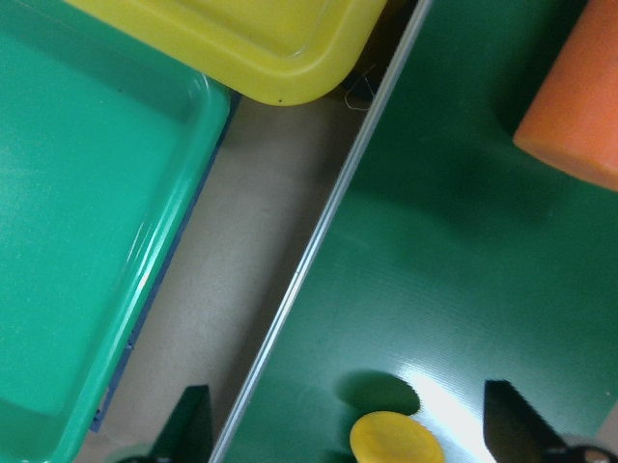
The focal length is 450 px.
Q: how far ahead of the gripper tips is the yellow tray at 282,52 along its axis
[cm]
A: 7.6cm
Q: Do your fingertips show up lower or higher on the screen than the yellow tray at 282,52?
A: lower
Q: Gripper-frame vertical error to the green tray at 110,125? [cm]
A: up 10.4cm
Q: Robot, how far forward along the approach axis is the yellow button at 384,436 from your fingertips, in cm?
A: 3.0cm
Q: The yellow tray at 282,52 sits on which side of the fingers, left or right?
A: left
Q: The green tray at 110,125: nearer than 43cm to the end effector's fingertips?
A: yes
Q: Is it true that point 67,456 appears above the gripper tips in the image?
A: no
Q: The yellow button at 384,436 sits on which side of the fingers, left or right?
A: right
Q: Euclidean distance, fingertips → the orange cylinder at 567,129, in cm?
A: 11.6cm
